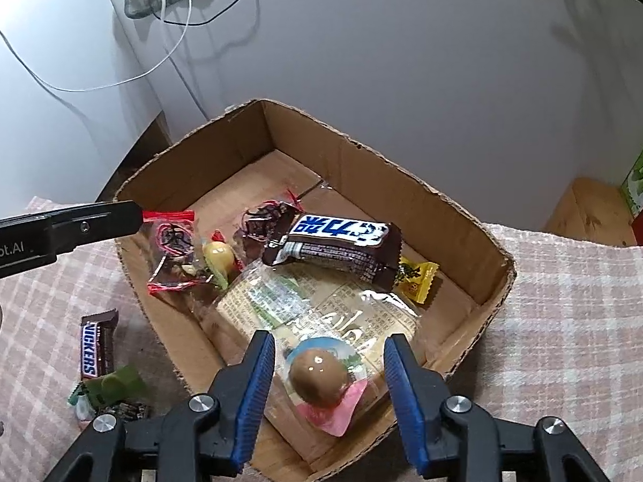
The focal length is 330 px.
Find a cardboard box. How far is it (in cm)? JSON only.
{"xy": [266, 147], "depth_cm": 31.2}
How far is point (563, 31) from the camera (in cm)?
33.2
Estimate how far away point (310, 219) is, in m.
0.195
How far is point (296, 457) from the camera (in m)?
0.169
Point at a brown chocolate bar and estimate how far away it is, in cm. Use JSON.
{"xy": [364, 249], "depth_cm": 17.3}
